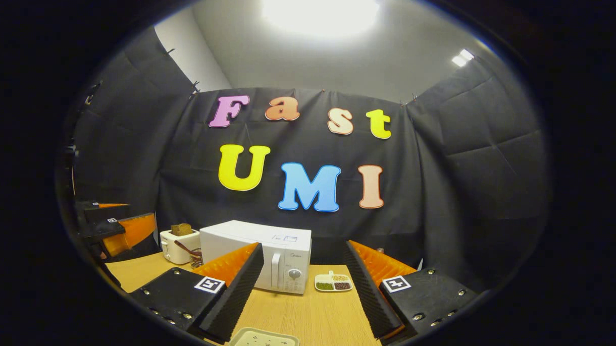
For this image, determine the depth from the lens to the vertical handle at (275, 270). Roughly 15.9 in
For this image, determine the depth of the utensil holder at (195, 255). Roughly 17.7 in
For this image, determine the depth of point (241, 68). Roughly 81.9 in
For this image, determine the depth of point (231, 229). Roughly 21.1 in
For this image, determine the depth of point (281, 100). Roughly 43.5 in
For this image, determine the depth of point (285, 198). Roughly 35.7 in
